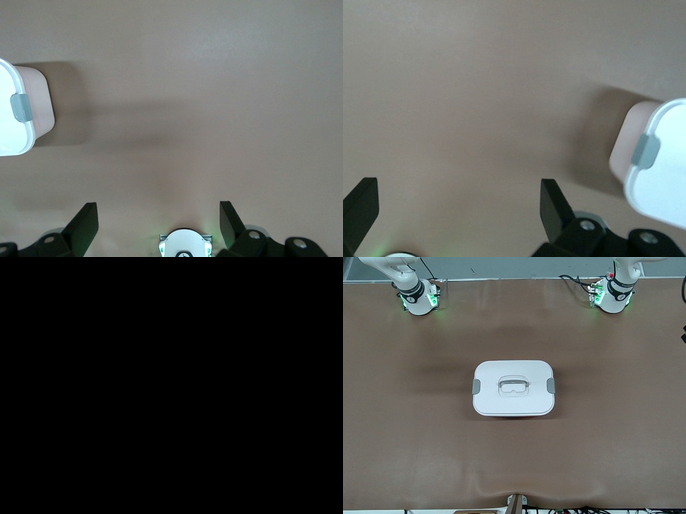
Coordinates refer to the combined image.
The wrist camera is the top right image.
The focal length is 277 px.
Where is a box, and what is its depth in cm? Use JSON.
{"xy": [674, 157], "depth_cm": 52.0}
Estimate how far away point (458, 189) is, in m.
0.69
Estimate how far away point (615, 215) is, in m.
0.69
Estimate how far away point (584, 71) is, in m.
0.66
